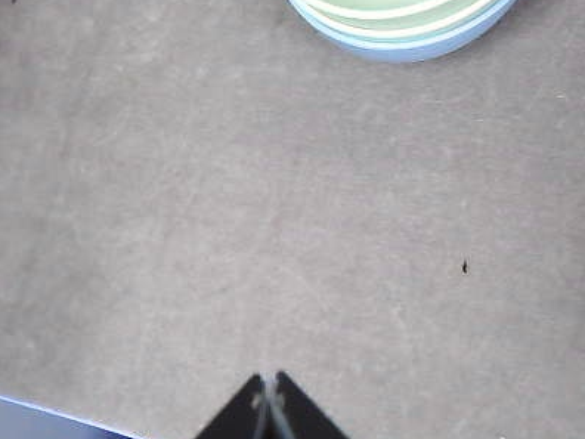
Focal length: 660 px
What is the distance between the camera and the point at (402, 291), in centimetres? 35.4 cm.
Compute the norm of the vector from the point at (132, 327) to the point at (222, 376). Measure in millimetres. 64 mm.
